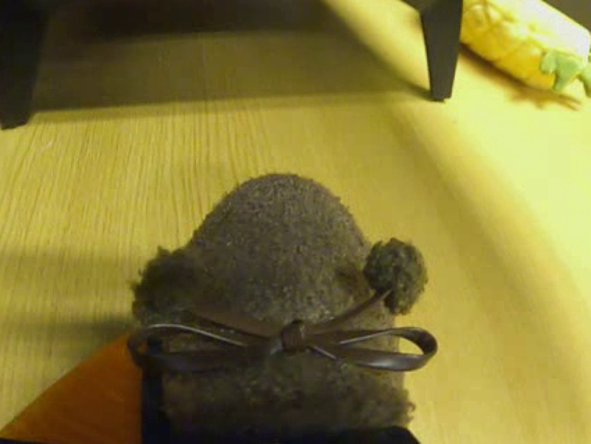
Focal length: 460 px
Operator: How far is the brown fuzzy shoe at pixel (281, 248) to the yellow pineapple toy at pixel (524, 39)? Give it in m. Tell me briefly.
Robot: Just about 0.361 metres.
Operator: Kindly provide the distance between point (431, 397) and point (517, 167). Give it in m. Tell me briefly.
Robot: Looks like 0.212 metres.
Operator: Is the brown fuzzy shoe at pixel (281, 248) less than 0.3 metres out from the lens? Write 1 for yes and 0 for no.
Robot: 1
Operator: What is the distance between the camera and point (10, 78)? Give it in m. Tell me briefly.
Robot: 0.239 metres, roughly.
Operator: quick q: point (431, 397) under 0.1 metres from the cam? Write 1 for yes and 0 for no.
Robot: 0
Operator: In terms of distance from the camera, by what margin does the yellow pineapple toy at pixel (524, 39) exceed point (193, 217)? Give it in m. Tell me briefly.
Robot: by 0.111 metres
